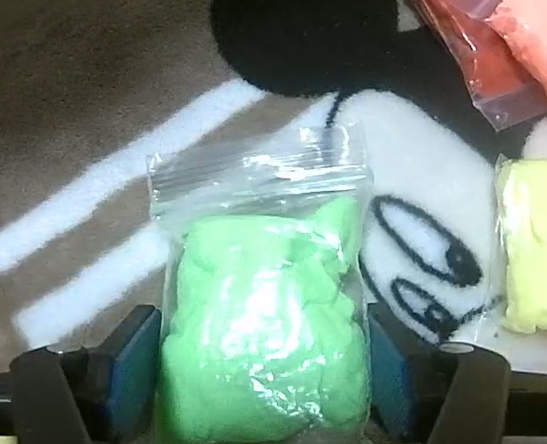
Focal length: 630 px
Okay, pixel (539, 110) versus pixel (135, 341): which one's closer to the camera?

Pixel (135, 341)

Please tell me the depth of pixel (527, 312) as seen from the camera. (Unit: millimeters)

143 mm

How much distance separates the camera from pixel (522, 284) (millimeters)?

145 mm

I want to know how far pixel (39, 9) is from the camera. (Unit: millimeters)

203 mm

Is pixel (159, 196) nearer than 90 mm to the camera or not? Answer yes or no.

No

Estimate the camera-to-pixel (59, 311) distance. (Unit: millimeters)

158 mm

